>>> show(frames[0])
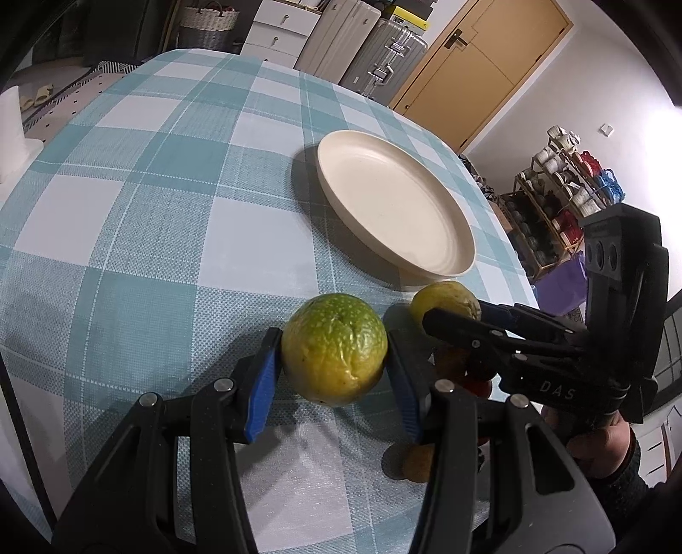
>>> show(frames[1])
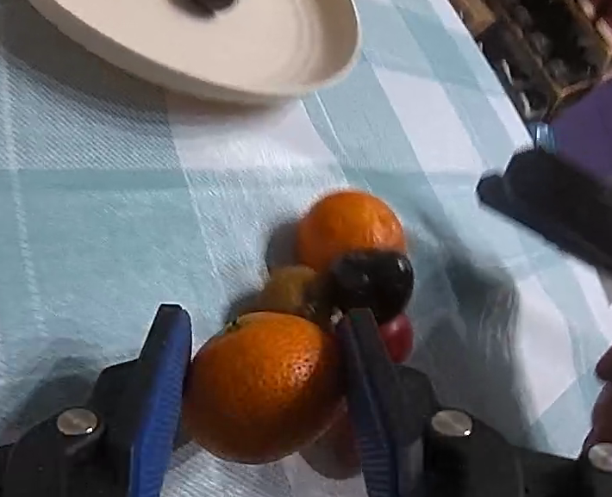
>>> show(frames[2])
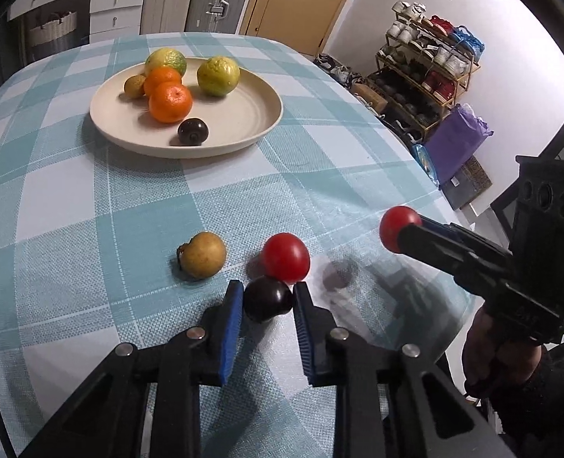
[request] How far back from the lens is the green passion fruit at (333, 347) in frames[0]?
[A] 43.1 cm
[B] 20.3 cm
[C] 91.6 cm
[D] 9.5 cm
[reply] D
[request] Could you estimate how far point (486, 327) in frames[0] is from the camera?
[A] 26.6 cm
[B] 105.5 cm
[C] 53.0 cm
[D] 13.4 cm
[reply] D
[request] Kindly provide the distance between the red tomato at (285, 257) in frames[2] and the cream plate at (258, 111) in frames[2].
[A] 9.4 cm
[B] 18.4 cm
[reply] B
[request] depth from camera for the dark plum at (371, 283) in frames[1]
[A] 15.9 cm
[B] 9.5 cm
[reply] A
